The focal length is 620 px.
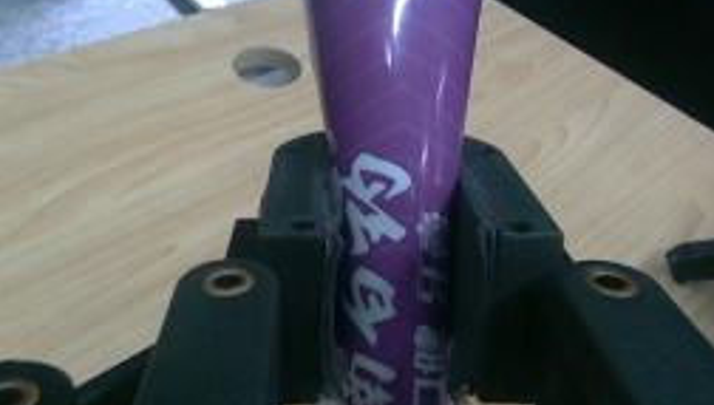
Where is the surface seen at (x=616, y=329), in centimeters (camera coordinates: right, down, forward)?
(2.7, 1.3, 6.7)

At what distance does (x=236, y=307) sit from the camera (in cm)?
6.9

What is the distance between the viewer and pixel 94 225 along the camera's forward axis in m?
0.321

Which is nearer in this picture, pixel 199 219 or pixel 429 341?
pixel 429 341

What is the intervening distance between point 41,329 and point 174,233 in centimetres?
8.0

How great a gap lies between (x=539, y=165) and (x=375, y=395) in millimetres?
352

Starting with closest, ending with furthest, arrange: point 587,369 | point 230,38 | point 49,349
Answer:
point 587,369, point 49,349, point 230,38

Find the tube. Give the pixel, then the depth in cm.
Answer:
(400,126), 8.6 cm

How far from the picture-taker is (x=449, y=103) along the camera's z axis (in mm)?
88

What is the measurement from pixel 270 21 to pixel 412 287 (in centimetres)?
43.2

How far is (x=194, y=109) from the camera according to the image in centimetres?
39.7

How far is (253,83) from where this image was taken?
0.426 m

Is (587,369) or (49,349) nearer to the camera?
(587,369)

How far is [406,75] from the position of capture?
8.5 cm

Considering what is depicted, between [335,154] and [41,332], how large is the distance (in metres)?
0.243

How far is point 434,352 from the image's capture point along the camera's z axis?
0.091 m

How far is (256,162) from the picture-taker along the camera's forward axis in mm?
374

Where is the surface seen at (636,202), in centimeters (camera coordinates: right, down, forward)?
(18.1, -0.1, 41.0)
